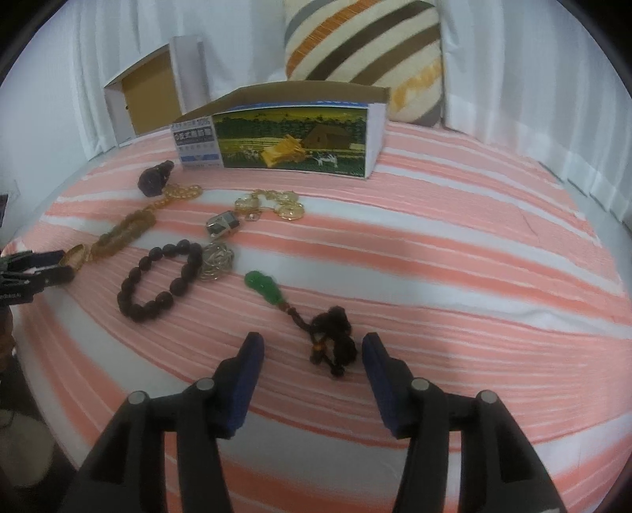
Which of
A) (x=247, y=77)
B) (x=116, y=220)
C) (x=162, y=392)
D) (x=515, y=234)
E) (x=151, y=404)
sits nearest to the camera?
(x=151, y=404)

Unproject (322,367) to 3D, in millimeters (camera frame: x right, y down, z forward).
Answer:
(5, 48, 115)

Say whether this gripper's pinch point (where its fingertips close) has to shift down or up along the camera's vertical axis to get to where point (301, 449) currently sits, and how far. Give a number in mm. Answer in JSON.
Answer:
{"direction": "down", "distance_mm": 43}

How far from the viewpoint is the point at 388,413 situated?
0.224 feet

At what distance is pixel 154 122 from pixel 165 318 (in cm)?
94.1

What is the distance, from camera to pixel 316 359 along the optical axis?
11.8cm

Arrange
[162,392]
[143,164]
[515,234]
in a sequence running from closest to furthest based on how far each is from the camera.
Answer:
[162,392]
[515,234]
[143,164]

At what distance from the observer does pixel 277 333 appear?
130 millimetres

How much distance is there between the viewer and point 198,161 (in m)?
0.288

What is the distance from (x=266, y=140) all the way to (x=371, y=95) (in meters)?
0.216

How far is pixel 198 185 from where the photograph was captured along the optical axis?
0.258m

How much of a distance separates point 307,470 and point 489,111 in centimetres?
65.7

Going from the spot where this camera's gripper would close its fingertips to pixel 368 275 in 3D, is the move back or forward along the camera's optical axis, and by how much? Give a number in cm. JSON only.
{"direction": "forward", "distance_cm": 2.6}

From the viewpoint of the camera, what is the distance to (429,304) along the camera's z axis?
0.137 metres

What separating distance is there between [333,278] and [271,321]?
49mm

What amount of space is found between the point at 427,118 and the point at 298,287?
52.6 cm

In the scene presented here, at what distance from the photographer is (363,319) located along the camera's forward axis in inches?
5.25

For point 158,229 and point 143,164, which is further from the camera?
point 143,164

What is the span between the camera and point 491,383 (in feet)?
0.318

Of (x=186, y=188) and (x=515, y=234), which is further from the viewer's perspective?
(x=186, y=188)

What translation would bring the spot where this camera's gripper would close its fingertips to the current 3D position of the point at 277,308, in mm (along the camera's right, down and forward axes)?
(-22, -15, 12)

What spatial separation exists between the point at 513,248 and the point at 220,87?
0.812m

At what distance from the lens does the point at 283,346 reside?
0.408ft

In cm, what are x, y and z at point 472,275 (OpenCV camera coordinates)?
(11.8, 0.3, 15.0)

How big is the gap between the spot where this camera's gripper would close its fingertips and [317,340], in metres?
0.004

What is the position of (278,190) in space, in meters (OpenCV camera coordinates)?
(-0.033, -0.083, 0.234)
